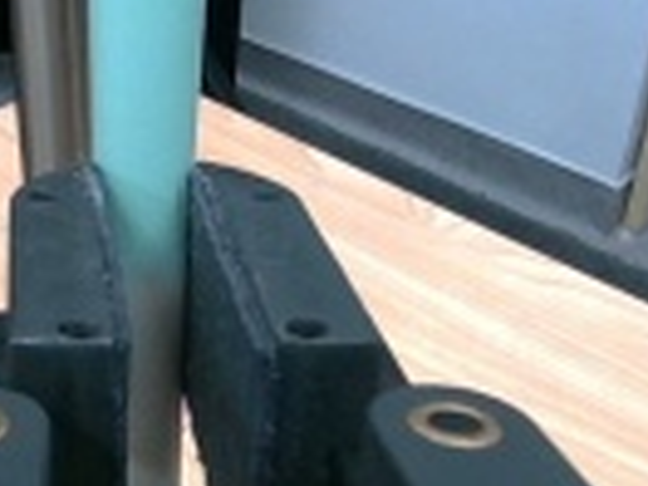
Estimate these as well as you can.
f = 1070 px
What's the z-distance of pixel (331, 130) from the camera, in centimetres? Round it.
Roughly 192 centimetres.
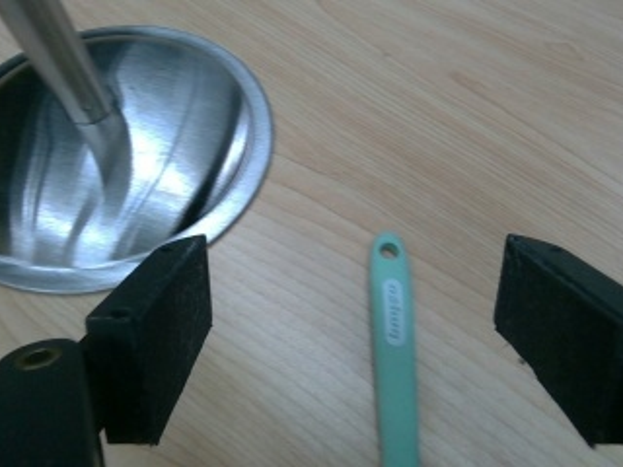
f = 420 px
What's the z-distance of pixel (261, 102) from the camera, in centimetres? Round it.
Roughly 20 centimetres.
